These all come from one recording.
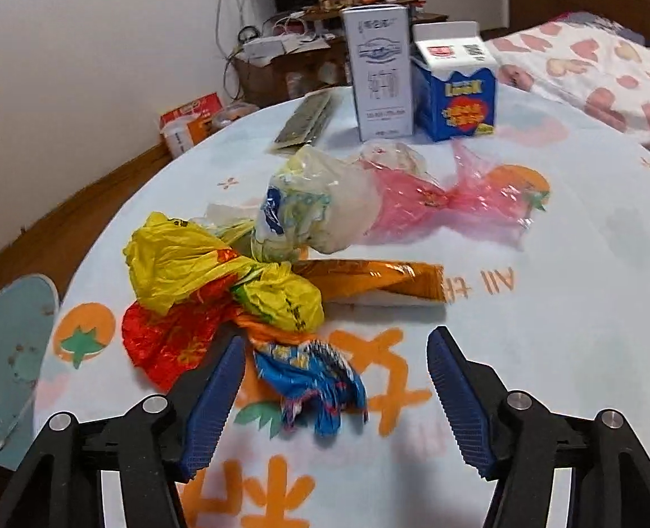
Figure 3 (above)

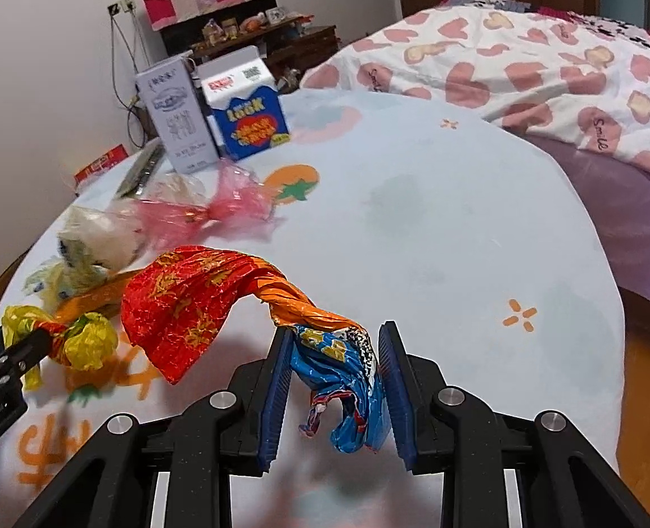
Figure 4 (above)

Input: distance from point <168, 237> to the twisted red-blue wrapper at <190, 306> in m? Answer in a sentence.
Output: In the real scene, point <168, 237> and the twisted red-blue wrapper at <190, 306> are separated by 0.146m, point to point.
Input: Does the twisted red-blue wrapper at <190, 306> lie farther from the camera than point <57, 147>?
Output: no
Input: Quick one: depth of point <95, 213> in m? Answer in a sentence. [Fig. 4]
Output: Point <95, 213> is at a depth of 0.195m.
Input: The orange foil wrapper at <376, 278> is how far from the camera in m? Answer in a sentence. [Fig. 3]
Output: The depth of the orange foil wrapper at <376, 278> is 0.178m.
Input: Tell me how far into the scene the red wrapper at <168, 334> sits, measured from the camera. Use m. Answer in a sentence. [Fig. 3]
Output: The z-distance from the camera to the red wrapper at <168, 334> is 0.166m.
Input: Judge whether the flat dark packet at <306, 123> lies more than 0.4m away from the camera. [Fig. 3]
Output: no
